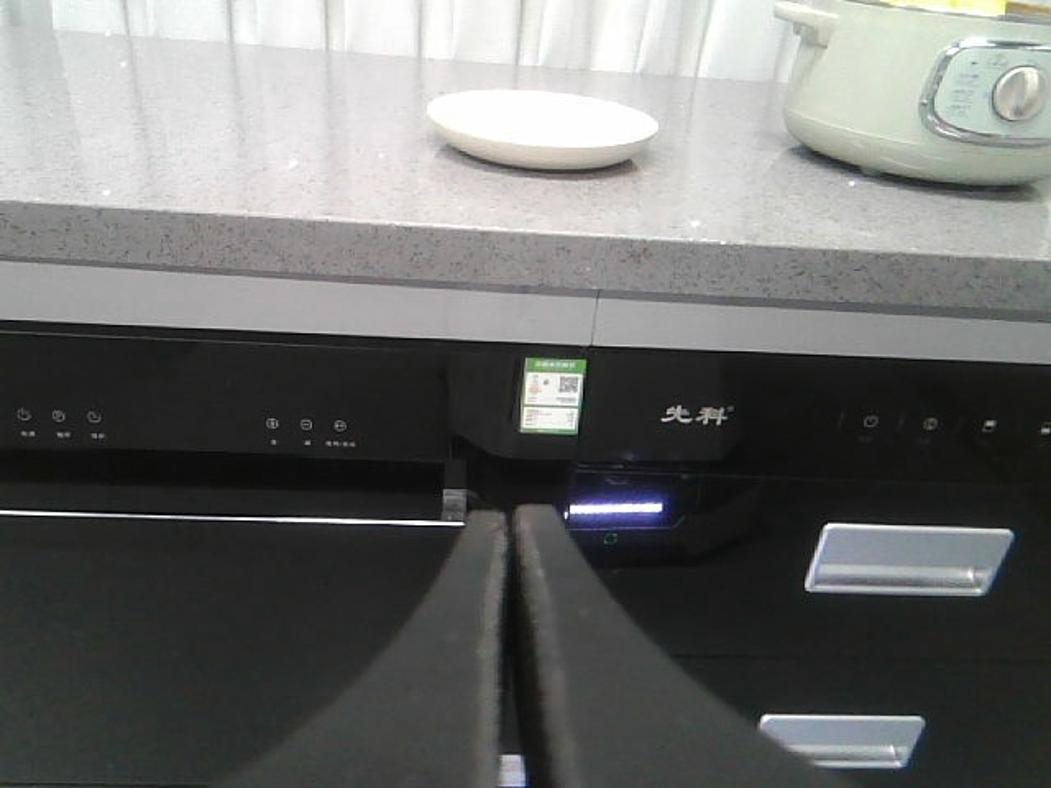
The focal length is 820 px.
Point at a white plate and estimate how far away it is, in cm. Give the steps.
Location: (546, 127)
Opposite edges: (439, 129), (657, 129)
Size in pixels = 657 - 439 = 218 px
True size ≈ 18.1 cm
Depth = focal length * true size / size in pixels = 820 * 18.1 / 218 = 68.1 cm
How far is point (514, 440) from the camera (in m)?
0.614
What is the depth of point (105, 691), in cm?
71.1
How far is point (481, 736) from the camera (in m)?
0.065
